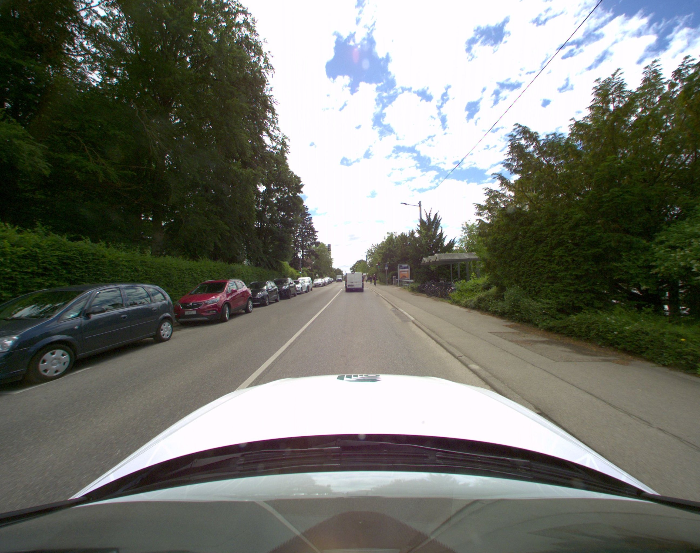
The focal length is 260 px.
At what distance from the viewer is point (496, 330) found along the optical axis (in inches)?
266

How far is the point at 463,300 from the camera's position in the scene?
475 inches

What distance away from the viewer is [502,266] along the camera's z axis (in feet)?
27.9

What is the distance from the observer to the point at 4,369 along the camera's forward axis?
13.0ft

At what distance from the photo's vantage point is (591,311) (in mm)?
5571

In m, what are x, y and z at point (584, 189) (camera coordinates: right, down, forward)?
(4.95, -1.81, 5.64)

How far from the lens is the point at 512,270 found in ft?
25.7

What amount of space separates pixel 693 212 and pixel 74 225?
23.2 metres

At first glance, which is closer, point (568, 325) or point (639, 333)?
point (639, 333)

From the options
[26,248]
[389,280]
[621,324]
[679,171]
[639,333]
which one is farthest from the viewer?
[389,280]

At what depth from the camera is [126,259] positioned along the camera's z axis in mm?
10299

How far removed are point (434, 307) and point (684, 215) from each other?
769 cm

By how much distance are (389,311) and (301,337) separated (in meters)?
5.34

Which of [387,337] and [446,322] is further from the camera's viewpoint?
[446,322]

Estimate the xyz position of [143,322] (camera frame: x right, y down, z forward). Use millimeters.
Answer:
(-4993, 1104, 6187)

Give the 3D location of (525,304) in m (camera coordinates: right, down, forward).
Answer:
(4.76, 0.83, 7.33)

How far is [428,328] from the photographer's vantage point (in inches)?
283

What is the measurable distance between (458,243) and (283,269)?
21627 millimetres

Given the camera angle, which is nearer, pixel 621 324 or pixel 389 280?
pixel 621 324

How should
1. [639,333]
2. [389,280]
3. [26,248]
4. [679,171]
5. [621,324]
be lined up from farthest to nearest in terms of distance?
[389,280] > [26,248] > [679,171] > [621,324] > [639,333]

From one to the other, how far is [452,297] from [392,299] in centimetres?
376

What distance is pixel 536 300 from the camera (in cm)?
700

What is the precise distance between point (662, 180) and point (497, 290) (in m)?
4.85
